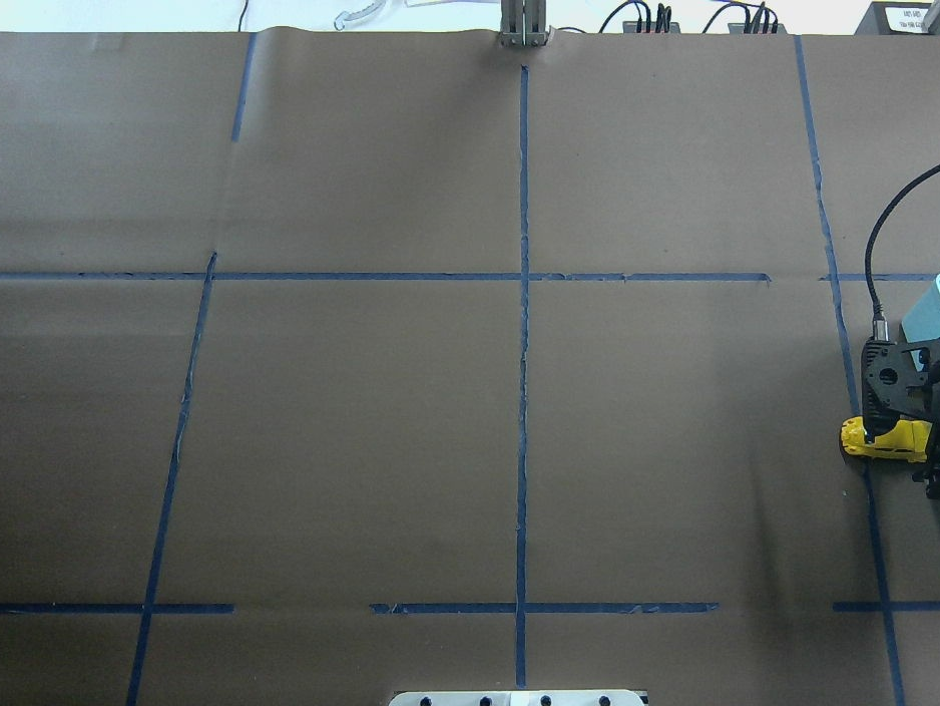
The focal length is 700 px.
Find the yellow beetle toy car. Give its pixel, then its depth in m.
(906, 441), 0.787 m
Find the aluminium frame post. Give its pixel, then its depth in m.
(522, 22), 0.990 m
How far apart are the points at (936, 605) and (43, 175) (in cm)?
122.5
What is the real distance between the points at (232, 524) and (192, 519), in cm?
4.7
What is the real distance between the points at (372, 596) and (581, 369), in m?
0.350
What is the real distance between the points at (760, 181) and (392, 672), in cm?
76.0
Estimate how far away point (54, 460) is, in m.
0.808
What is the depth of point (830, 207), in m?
0.935
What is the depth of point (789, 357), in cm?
86.2
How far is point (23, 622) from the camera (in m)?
0.746
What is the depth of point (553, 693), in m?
0.714
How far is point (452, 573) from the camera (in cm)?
76.6
